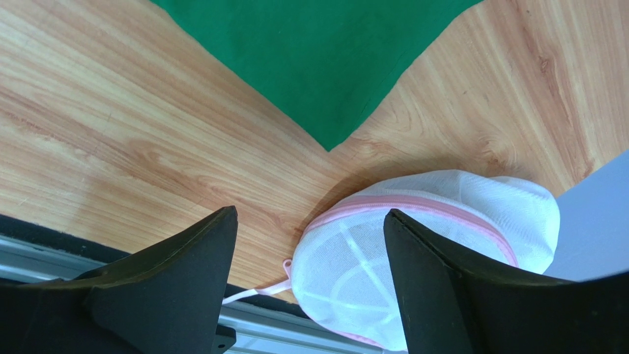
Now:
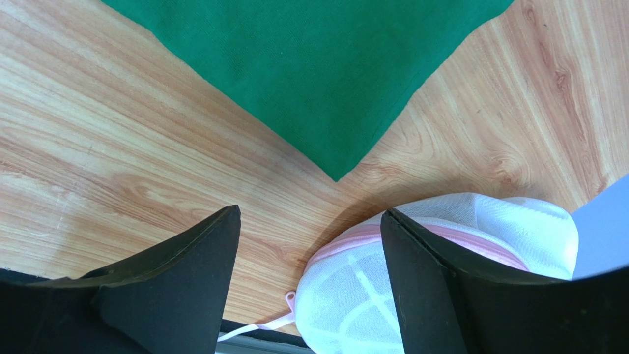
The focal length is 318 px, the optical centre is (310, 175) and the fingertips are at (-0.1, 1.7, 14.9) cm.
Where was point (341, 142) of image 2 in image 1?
[333, 116]
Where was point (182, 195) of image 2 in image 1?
[189, 162]
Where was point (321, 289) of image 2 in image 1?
[315, 255]
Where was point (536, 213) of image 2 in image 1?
[519, 192]
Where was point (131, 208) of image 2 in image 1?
[144, 172]
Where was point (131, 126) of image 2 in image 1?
[146, 96]
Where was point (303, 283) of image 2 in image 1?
[299, 250]
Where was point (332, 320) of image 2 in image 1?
[325, 285]
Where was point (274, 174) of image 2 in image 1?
[273, 145]
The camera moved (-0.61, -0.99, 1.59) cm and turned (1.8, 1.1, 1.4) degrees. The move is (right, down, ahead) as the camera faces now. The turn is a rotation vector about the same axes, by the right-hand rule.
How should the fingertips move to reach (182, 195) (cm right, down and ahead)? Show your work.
In image 1: (189, 162)
Lens distortion: small
With the camera's turn undone = (189, 162) rotated by (-1.8, -1.1, -1.4) degrees = (182, 175)
Shift in y = 175 - 195 = -20 px
Pixels from centre = 175 - 175 = 0 px
Depth = (focal length × move down - pixels from centre × move ahead) / shift = (318 × (-0.99) - 0 × 1.59) / (-20) = (-314.82 - 0) / (-20) = -314.82 / (-20) = 15.7 cm
Right of the camera = (x - centre x) × depth / focal length = (182 - 310) × 15.7 / 318 = -6.3 cm
Down from the camera = (y - centre y) × depth / focal length = (195 - 175) × 15.7 / 318 = 1.0 cm
Offset = (right, down, depth) - fingertips = (-6.3, 1.0, 15.7) - (-0.1, 1.7, 14.9) = (-6.2, -0.7, 0.8) cm
Would closing now pinch that exact spot? no
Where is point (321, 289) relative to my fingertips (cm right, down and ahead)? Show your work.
In image 1: (315, 255)
Lens distortion: small
With the camera's turn undone = (315, 255) rotated by (-1.8, -1.1, -1.4) degrees = (311, 266)
Shift in y = 266 - 289 = -23 px
Pixels from centre = 266 - 175 = 91 px
Depth = (focal length × move down - pixels from centre × move ahead) / shift = (318 × (-0.99) - 91 × 1.59) / (-23) = (-314.82 - 144.69) / (-23) = -459.51 / (-23) = 20.0 cm
Right of the camera = (x - centre x) × depth / focal length = (321 - 310) × 20.0 / 318 = 0.7 cm
Down from the camera = (y - centre y) × depth / focal length = (289 - 175) × 20.0 / 318 = 7.2 cm
Offset = (right, down, depth) - fingertips = (0.7, 7.2, 20.0) - (-0.1, 1.7, 14.9) = (0.8, 5.5, 5.1) cm
Would closing now pinch that exact spot? no
